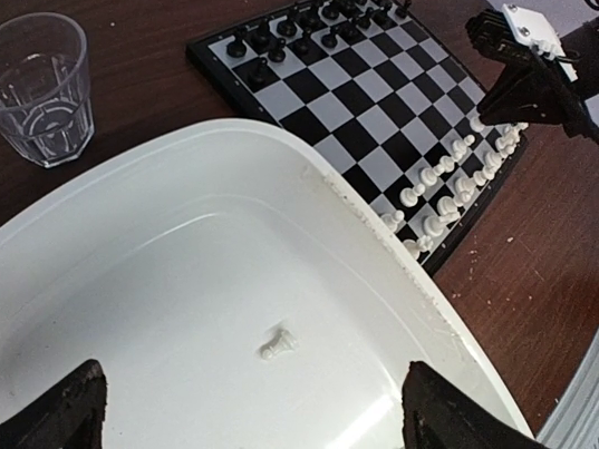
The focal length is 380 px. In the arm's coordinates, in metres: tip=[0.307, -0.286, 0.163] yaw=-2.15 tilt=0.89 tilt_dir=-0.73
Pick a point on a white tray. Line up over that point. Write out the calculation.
White tray: at (331, 176)
Going straight down, the gripper lands at: (214, 372)
Gap right in the picture ≈ 0.055 m
Gap up in the picture ≈ 0.106 m
Picture right, in the arm's axes = (cos(yaw), sin(yaw)) = (cos(-2.15), sin(-2.15)) = (-0.547, -0.837)
Picture up, in the arm's axes = (-sin(yaw), cos(yaw)) = (0.837, -0.547)
Move = gap right · picture right + gap up · picture up = 0.055 · (-0.547, -0.837) + 0.106 · (0.837, -0.547) = (0.059, -0.104) m
Target = tip + move = (0.307, -0.286) + (0.059, -0.104) = (0.366, -0.390) m
Length of the move = √(0.059² + (-0.104)²) = 0.120 m
Lined up already (within 0.02 m)? 0.120 ≥ 0.02, so no
